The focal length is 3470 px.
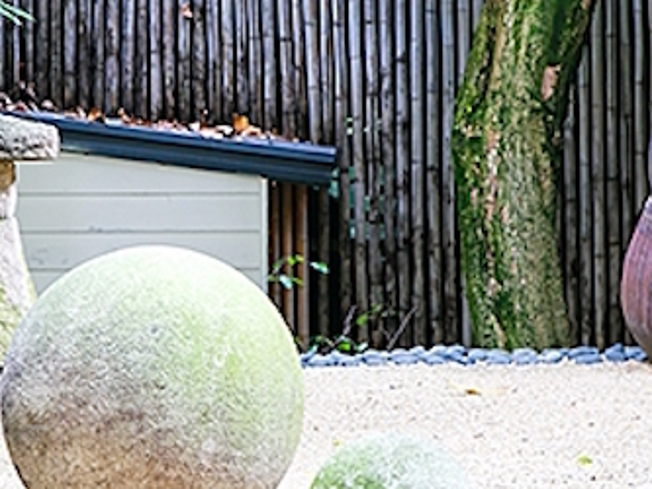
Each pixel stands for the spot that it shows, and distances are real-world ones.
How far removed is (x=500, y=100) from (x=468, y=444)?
10.4ft

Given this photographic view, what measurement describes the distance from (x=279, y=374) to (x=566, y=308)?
6022 mm

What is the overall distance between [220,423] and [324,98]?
643 cm

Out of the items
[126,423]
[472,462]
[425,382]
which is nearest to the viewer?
[126,423]

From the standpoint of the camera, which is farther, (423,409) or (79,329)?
(423,409)

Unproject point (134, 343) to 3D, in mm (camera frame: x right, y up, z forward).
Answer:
(-391, -201, 7063)

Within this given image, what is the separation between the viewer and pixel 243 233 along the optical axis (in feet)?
44.2

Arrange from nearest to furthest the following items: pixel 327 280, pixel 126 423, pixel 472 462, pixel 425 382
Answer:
pixel 126 423 < pixel 472 462 < pixel 425 382 < pixel 327 280

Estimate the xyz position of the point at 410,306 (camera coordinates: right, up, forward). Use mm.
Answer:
(330, -242, 13619)

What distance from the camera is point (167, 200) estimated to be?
13388 millimetres

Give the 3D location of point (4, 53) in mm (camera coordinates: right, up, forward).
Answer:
(-1248, 742, 13466)

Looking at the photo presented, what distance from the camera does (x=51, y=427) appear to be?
705cm

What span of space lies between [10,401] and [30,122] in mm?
4597

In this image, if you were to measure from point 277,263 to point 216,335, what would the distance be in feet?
20.9

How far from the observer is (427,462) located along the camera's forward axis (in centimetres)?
649

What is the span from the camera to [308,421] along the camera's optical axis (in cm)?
1041

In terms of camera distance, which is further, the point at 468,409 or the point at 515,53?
the point at 515,53

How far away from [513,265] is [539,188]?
31cm

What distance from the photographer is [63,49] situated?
1341cm

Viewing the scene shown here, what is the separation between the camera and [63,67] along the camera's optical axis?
13408 mm

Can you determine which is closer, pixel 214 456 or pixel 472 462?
pixel 214 456

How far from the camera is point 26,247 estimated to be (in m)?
13.5

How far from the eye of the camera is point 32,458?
7126 mm
